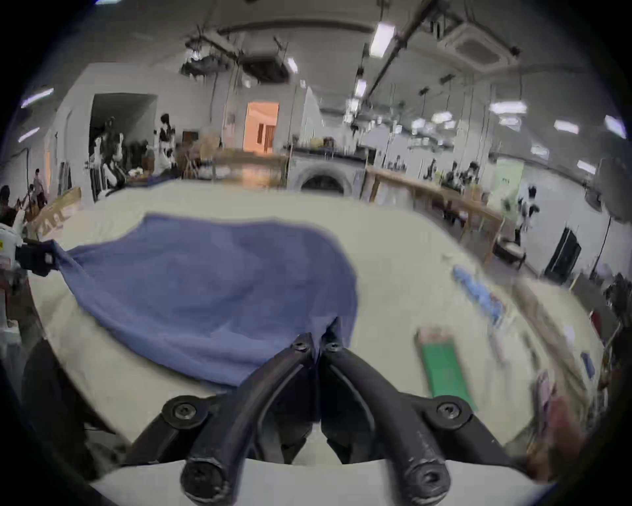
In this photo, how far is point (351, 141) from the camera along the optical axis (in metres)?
6.434

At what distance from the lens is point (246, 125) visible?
5.112 metres

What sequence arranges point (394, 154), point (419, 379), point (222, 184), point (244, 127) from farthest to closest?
point (394, 154)
point (244, 127)
point (222, 184)
point (419, 379)

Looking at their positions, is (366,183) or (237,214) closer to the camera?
(237,214)

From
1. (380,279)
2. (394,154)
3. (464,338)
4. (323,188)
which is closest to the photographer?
(464,338)

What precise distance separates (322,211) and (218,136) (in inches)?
56.61

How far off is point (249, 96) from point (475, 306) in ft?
23.657

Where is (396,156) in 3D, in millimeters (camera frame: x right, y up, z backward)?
(3239, 3883, -6416)

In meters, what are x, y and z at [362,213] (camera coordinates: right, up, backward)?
(0.196, 0.165, -0.759)

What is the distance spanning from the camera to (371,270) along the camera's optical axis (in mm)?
403

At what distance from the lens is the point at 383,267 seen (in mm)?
422

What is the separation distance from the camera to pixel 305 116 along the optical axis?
5143 mm

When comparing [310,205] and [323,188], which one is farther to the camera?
[323,188]

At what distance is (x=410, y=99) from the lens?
504.4 cm

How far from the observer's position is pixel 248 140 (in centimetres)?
540.7

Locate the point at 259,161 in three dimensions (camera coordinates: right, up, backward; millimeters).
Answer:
(-483, 786, -1445)

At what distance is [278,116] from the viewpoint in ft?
16.115

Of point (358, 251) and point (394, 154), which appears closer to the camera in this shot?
point (358, 251)

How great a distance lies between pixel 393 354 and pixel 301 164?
137.0cm

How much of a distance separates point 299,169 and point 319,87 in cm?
694.0

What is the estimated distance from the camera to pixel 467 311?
1.043 feet

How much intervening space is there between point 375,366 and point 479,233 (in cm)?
469.7

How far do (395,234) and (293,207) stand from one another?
393 mm
